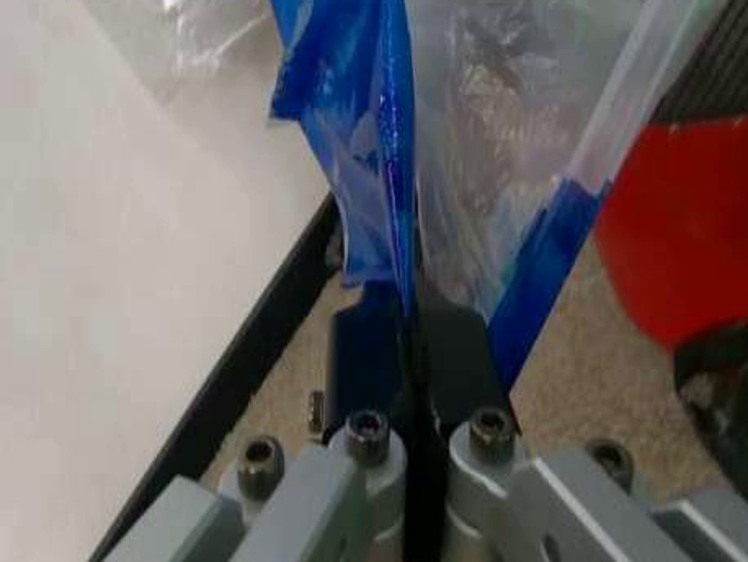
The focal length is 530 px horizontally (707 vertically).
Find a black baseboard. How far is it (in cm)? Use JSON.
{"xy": [247, 355], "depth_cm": 53.0}
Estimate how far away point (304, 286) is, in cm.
53.8
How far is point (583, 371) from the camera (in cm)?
33.6
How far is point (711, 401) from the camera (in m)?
0.261
